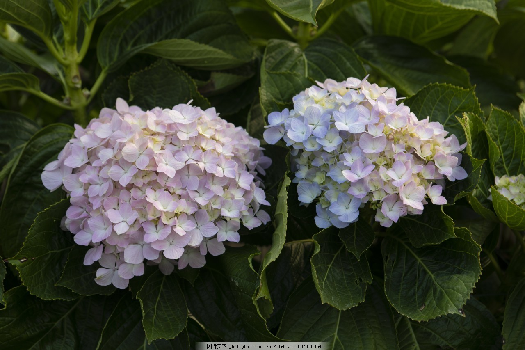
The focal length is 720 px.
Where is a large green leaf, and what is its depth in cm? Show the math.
Position in the image: (275, 245)
Edges: (261, 312), (286, 176)
Size in pixels = √((286 - 261)² + (312 - 176)²) = 138 px
Actual size ≈ 9.8 cm
Distance from the camera = focal length × actual size / size in pixels = 720 × 9.8 / 138 = 51.1 cm
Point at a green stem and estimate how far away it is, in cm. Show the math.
Position in the image: (49, 99)
Edges: (28, 89), (72, 108)
Size in pixels = √((72 - 28)² + (108 - 89)²) = 48 px
Actual size ≈ 4.4 cm
Distance from the camera = focal length × actual size / size in pixels = 720 × 4.4 / 48 = 66.0 cm
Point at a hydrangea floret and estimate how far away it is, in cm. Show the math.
Position in the image: (158, 188)
Edges: (48, 188), (263, 172)
Size in pixels = √((263 - 48)² + (188 - 172)²) = 216 px
Actual size ≈ 15.9 cm
Distance from the camera = focal length × actual size / size in pixels = 720 × 15.9 / 216 = 53.0 cm
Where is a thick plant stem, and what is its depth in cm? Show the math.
Position in the image: (73, 69)
Edges: (73, 8), (80, 124)
Size in pixels = √((80 - 73)² + (124 - 8)²) = 116 px
Actual size ≈ 10.5 cm
Distance from the camera = focal length × actual size / size in pixels = 720 × 10.5 / 116 = 65.2 cm
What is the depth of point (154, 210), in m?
0.513
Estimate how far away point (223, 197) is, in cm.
52.9
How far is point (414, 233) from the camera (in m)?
0.546
